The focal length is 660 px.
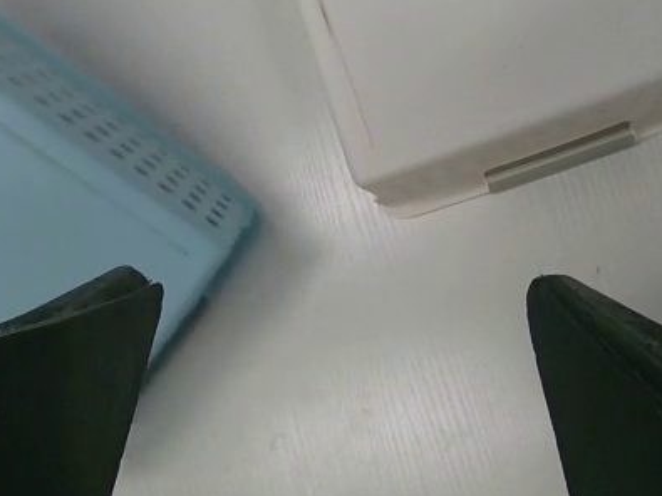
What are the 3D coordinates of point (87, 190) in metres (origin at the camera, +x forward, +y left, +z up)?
(0.317, 0.116, 0.028)

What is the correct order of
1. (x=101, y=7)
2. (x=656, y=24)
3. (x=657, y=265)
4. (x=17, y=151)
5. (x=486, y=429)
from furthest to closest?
(x=101, y=7) > (x=486, y=429) > (x=657, y=265) > (x=17, y=151) > (x=656, y=24)

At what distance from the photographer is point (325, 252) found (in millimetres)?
400

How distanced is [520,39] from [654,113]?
9.1 centimetres

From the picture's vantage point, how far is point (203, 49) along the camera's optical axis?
418 mm

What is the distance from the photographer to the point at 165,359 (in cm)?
43.2

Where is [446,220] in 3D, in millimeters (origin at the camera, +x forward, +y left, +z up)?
(379, -67, 16)

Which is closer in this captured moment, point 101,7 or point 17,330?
point 17,330

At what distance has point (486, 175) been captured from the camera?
0.35m

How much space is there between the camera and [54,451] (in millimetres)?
102

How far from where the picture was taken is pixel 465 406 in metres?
0.38

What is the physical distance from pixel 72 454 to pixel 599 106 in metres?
0.25

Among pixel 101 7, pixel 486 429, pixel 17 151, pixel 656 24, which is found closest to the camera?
pixel 656 24

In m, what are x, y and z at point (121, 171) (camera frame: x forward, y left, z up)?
(0.321, 0.102, 0.037)

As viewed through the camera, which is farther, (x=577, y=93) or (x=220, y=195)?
(x=220, y=195)

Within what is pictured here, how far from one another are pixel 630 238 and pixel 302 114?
202mm

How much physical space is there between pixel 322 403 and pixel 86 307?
301 mm

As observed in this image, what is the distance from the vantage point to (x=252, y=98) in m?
0.41

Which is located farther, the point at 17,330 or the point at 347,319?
the point at 347,319

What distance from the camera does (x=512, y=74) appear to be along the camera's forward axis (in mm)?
286

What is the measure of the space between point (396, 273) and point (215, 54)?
181 mm

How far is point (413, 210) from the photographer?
1.255 ft

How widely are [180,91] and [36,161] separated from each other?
0.13 m
